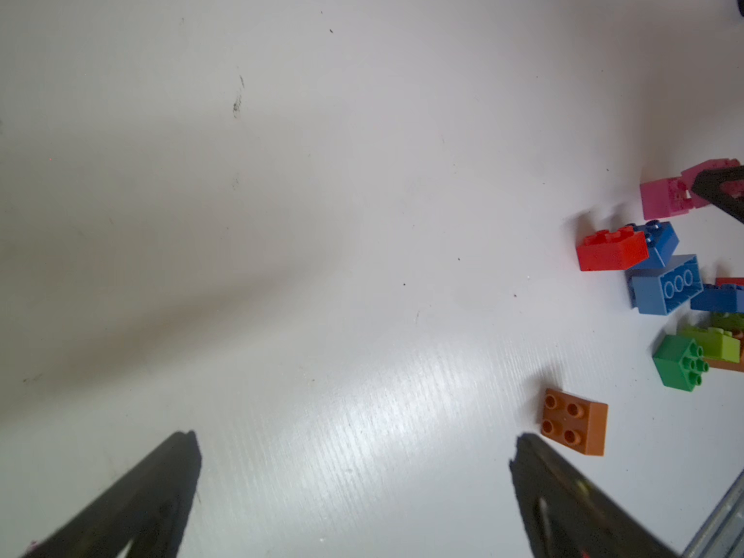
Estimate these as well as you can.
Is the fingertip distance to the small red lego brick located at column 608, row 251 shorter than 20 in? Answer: Yep
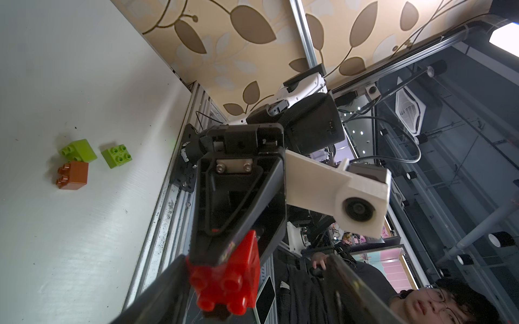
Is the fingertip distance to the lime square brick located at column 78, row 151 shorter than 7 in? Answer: Nope
